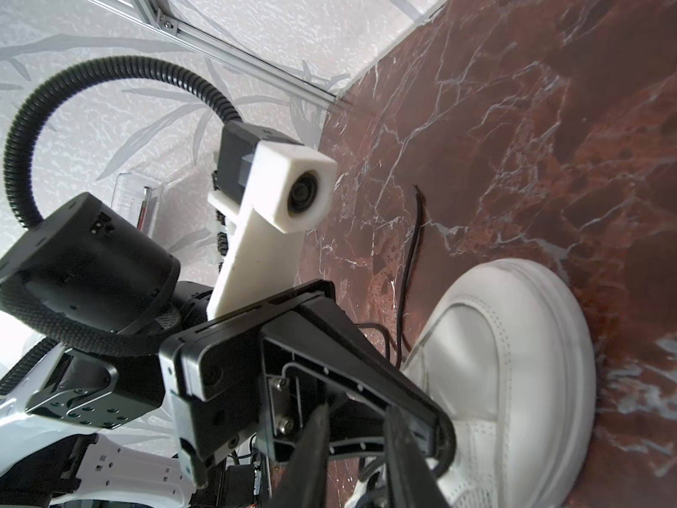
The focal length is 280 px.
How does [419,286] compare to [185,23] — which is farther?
[185,23]

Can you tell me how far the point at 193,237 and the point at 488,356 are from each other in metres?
0.765

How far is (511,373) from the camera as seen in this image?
0.364 feet

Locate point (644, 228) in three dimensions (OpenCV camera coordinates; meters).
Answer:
(0.129, -0.010, 0.114)

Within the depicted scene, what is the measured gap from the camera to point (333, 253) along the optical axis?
0.466m

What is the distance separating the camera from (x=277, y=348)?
0.416 feet

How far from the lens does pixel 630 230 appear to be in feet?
0.387

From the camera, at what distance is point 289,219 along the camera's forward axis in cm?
12.2

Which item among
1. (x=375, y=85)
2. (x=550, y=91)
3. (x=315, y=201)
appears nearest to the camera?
(x=315, y=201)

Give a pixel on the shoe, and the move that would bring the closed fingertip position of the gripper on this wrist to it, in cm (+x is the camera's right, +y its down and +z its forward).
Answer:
[506,374], offset (6.4, -0.6, 1.8)

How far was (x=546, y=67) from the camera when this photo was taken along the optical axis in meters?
0.171

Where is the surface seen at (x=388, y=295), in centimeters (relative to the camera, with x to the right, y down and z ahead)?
(5.1, 3.9, 28.6)

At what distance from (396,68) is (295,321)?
37.4 cm

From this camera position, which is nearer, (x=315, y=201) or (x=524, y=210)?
(x=315, y=201)

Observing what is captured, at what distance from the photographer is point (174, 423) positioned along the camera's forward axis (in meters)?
0.125

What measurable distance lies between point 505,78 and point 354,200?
247mm

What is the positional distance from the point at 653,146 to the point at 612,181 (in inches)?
0.68

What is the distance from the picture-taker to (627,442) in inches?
4.17
